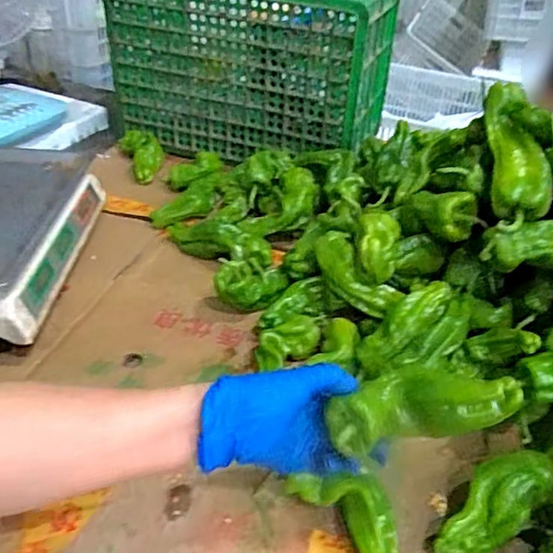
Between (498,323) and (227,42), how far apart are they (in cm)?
68.1

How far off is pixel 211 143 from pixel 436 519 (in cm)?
80.7

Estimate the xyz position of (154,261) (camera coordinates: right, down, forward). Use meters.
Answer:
(-0.180, -0.023, 0.805)

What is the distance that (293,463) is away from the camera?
42.6 cm

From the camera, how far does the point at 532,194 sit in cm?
56.5

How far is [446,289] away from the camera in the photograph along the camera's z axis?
2.049ft

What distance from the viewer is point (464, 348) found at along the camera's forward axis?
0.586m

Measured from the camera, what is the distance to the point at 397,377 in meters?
0.428

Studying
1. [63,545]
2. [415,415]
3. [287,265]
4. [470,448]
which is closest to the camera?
[415,415]

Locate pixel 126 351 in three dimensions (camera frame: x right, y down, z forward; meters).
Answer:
(-0.181, 0.090, 0.669)

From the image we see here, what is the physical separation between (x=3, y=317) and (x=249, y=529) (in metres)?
0.341

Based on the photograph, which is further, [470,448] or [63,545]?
[470,448]

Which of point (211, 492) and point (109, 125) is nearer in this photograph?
point (211, 492)

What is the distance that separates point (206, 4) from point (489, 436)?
0.821 metres

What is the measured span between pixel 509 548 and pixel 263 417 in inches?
11.07

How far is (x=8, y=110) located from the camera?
1021 millimetres

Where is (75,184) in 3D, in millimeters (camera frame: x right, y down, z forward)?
(-284, -131, 773)

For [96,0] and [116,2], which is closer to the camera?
[116,2]

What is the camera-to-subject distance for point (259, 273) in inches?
29.68

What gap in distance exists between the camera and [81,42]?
1.441 m

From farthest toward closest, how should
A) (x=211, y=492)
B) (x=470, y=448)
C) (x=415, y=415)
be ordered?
(x=470, y=448) → (x=211, y=492) → (x=415, y=415)

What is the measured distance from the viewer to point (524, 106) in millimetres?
616

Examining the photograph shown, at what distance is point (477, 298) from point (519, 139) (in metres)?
0.196
